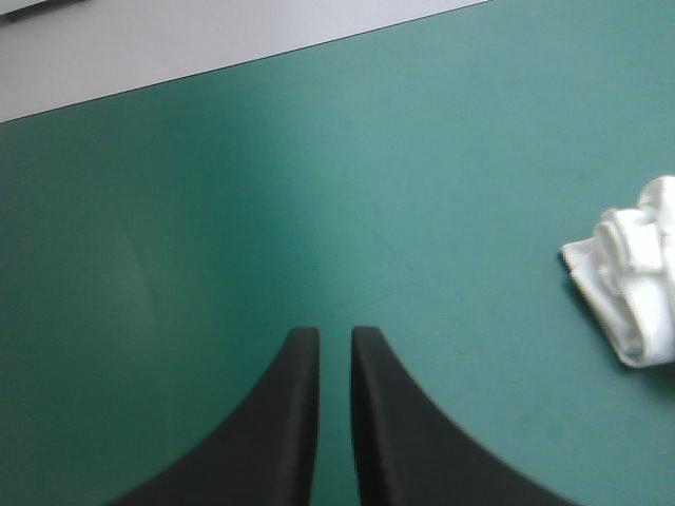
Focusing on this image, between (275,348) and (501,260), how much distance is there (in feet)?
0.704

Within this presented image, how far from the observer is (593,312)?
437 mm

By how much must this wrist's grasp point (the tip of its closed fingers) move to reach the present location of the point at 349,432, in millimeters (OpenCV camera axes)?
(11, 131, 294)

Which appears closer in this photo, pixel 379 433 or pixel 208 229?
pixel 379 433

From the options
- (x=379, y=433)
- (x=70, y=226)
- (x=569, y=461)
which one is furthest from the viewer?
(x=70, y=226)

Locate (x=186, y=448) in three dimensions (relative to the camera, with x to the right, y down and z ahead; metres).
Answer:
(-0.118, 0.178, 0.421)

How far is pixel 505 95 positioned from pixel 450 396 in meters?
0.322

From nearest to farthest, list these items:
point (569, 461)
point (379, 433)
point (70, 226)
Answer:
point (379, 433)
point (569, 461)
point (70, 226)

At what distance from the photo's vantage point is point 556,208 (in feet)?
1.601

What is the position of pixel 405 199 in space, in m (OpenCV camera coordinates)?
(0.071, -0.027, 0.509)

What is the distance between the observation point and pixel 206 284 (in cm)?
48.8

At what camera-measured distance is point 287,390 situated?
8.7cm

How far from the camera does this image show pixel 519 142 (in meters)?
0.526

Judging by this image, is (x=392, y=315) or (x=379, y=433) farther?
(x=392, y=315)

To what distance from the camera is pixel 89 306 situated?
489 mm

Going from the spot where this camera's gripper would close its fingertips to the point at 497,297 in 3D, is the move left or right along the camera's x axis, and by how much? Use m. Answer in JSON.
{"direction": "right", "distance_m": 0.140}

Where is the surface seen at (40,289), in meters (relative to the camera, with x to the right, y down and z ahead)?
(-0.279, 0.060, 0.503)

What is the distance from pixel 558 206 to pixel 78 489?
0.475 metres

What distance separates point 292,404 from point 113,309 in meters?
0.451

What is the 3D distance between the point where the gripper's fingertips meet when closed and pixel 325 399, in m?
0.327

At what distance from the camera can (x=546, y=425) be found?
0.399 m

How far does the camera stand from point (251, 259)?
1.624 feet

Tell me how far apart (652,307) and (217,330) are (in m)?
0.362

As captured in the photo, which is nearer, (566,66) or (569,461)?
(569,461)

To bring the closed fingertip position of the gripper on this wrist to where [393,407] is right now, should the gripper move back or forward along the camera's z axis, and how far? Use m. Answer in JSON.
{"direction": "back", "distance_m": 0.038}

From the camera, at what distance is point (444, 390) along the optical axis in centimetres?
41.5
